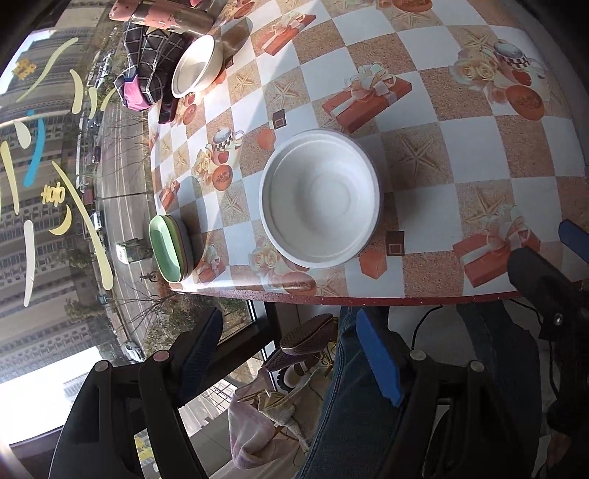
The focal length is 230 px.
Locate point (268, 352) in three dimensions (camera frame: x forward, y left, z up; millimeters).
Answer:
(933, 91, -449)

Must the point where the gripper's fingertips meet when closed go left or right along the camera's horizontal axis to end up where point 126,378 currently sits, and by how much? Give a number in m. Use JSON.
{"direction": "left", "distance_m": 0.062}

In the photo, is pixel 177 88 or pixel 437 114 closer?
pixel 437 114

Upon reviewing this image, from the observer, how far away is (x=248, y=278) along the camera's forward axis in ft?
1.123

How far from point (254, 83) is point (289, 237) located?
23.3 centimetres

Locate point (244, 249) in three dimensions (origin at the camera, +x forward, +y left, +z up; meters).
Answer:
(0.340, 0.067, 0.003)

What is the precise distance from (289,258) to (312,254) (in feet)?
0.079

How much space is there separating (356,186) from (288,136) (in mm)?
109

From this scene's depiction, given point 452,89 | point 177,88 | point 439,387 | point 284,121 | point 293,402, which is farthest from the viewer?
point 293,402

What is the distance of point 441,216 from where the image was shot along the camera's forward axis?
18.0 cm

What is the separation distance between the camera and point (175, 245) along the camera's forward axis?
0.376 m

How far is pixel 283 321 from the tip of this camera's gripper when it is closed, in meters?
0.854

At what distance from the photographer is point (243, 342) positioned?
2.522 ft

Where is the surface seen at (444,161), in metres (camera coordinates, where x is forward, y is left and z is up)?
(0.166, -0.147, 0.085)

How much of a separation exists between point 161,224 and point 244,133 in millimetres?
276

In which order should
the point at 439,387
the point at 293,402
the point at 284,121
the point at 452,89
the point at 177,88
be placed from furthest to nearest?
the point at 293,402 > the point at 177,88 > the point at 284,121 > the point at 452,89 > the point at 439,387

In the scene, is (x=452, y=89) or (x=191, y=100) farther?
(x=191, y=100)

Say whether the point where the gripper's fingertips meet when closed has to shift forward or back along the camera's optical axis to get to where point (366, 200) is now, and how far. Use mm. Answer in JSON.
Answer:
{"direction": "forward", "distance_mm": 60}

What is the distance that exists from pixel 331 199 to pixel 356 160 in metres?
0.066

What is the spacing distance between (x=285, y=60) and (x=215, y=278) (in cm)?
37.2

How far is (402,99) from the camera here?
17.0 cm

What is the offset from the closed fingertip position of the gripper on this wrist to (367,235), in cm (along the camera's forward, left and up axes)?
(4.7, -6.4, 4.7)

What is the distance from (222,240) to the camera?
0.367 m

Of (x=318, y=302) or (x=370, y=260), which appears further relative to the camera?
(x=318, y=302)

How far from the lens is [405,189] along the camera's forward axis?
196mm

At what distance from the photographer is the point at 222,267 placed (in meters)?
0.378

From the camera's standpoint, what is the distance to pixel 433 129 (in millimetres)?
163
